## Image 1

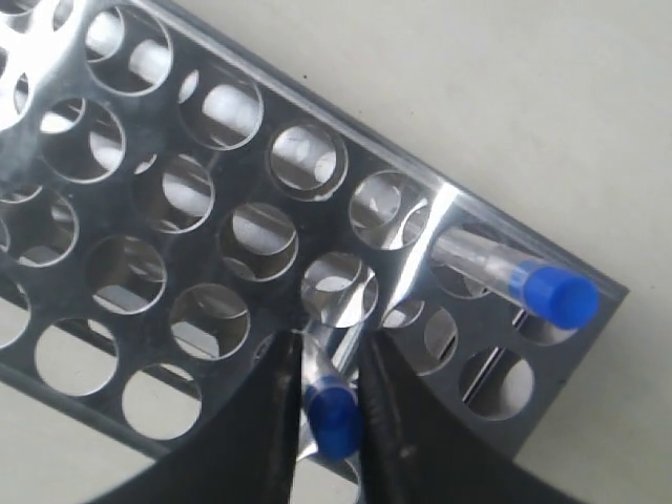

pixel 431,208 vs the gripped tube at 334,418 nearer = gripped tube at 334,418
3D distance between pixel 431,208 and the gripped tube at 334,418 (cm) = 6.5
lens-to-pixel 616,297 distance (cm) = 14.5
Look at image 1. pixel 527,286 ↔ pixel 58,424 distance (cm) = 21.5
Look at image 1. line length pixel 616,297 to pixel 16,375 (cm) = 16.5
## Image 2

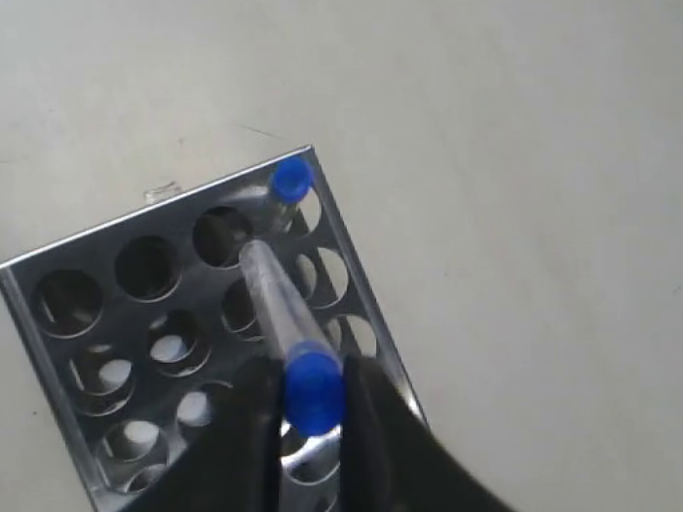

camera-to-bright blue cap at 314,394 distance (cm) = 11.6
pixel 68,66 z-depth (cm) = 28.4
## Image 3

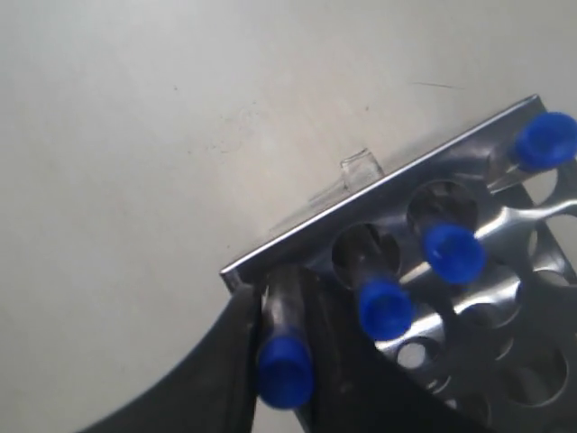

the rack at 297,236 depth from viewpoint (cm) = 13.2
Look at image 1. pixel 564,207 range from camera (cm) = 23.1
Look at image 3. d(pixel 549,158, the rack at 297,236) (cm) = 6.7
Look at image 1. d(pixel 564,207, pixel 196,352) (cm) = 17.1
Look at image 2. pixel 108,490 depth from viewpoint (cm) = 20.3
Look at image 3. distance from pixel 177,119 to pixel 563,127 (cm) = 17.5
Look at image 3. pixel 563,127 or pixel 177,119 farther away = pixel 177,119
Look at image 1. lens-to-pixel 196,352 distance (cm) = 14.5
